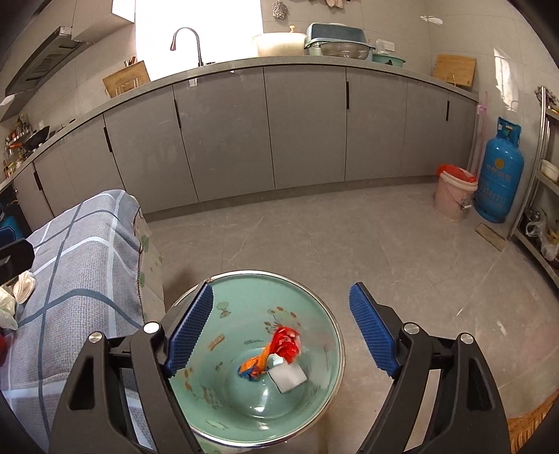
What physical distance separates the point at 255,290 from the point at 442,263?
865 mm

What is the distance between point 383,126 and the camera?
39.81 inches

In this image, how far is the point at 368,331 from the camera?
86mm

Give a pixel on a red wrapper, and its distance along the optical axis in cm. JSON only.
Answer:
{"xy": [285, 343], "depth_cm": 32.5}

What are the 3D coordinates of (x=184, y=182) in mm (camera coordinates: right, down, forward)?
(-504, -246, 1038)

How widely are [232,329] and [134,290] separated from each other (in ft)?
0.578

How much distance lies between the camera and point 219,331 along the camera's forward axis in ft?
1.049

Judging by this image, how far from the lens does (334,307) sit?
665 mm

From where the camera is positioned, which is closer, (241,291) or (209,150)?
(241,291)

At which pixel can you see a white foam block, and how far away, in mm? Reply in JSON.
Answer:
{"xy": [287, 377], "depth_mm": 314}

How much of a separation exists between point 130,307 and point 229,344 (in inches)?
8.29

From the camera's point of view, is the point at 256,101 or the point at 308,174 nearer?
the point at 256,101

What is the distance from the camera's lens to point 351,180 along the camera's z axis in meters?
1.192

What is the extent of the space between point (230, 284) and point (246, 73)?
918 millimetres

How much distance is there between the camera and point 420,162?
1180mm

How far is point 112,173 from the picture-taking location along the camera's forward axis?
2.963 ft

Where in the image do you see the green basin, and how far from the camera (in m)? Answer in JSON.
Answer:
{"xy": [209, 349], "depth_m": 0.309}

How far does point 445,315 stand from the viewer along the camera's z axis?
0.553 meters

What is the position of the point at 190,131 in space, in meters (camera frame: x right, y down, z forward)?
(-0.425, -0.468, 0.888)

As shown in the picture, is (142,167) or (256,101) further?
(142,167)
